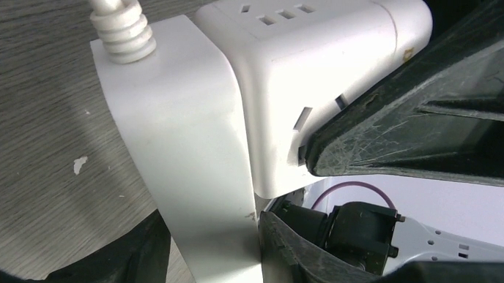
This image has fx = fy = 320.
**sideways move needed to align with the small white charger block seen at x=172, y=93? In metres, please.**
0.008 metres left

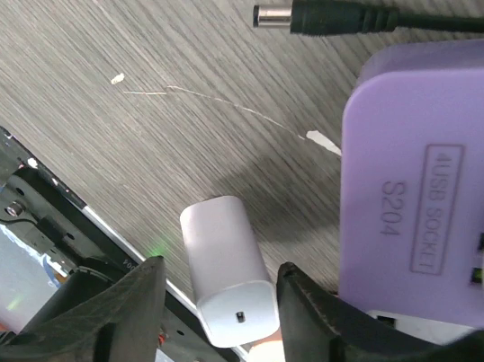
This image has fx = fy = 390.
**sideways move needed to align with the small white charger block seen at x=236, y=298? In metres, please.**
0.006 metres right

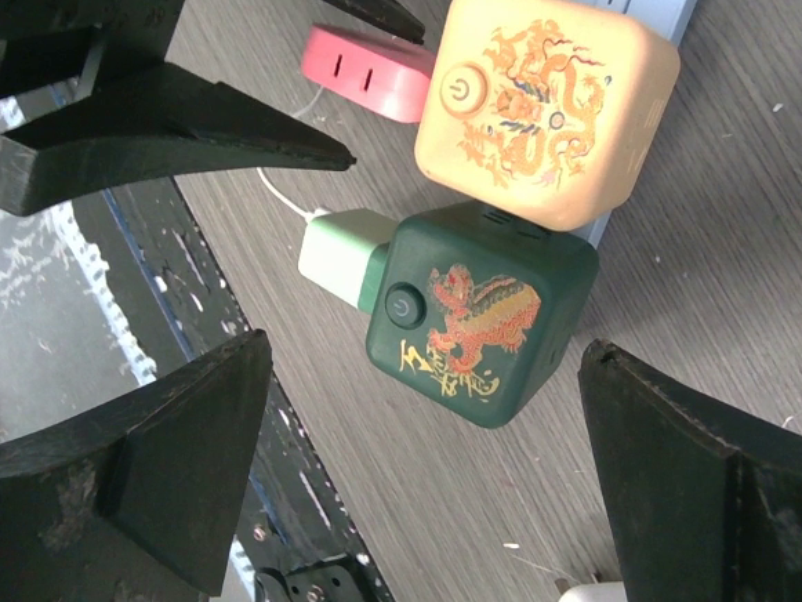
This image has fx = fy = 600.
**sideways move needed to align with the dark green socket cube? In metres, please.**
0.019 metres right

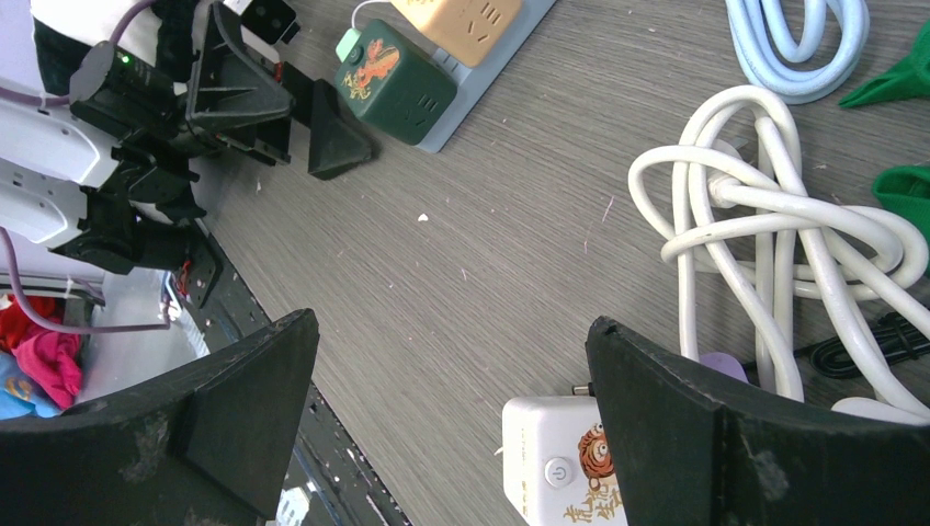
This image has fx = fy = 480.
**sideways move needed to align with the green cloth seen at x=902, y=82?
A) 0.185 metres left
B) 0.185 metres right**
B)

